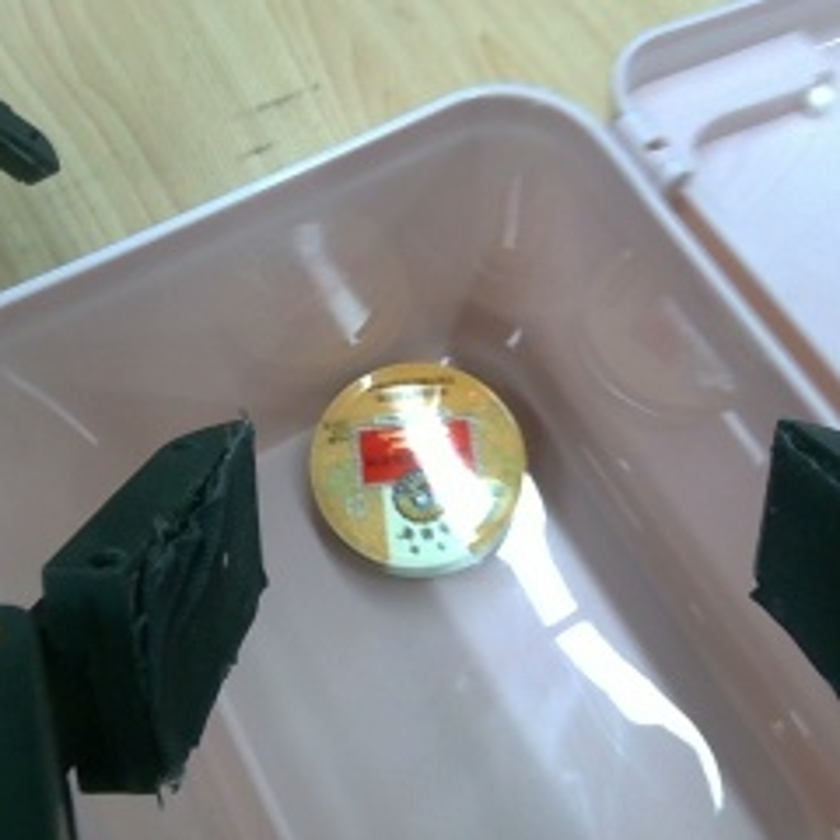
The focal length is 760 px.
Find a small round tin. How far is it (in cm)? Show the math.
Location: (418, 446)
Endpoints: (313, 470), (523, 470)
Size in the image = 523 − 313 = 210 px
True size ≈ 6.7 cm
Depth = focal length × true size / size in the image = 760 × 6.7 / 210 = 24.2 cm
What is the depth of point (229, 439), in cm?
9.0
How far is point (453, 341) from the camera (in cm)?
25.9
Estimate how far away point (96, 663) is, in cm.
6.6
